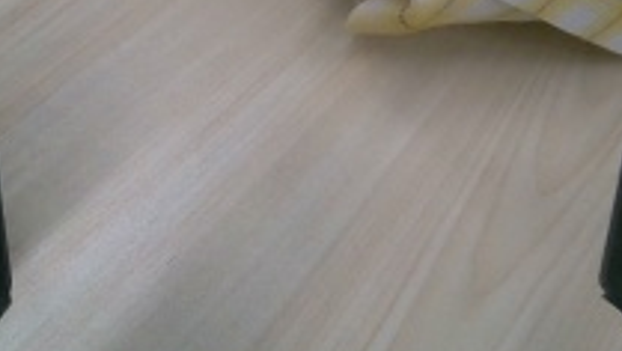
Looking through the camera, pixel (394, 129) is about 7.5 in away.
Looking through the camera, pixel (525, 188) is about 7.6 in away.
Looking through the camera, pixel (516, 337) is about 6.7 in away.
Looking through the camera, pixel (385, 331) is about 6.4 in away.
Looking through the camera, pixel (540, 295) is about 7.0 in away.
Looking through the camera, pixel (379, 90) is about 7.7 in away.
